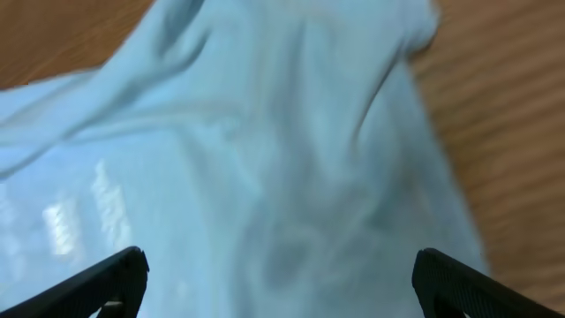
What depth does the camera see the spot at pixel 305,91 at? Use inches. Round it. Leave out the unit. 7
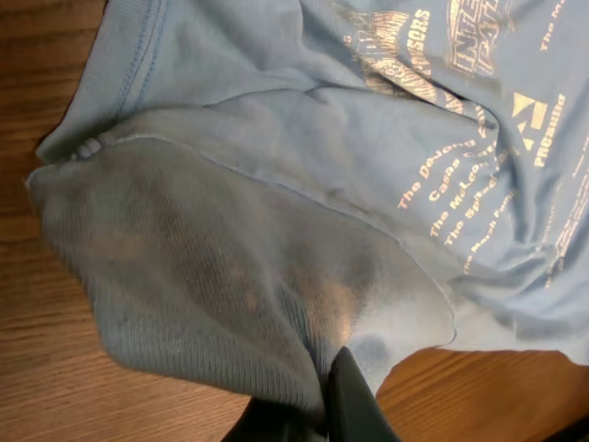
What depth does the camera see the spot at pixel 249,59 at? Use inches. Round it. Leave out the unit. 7
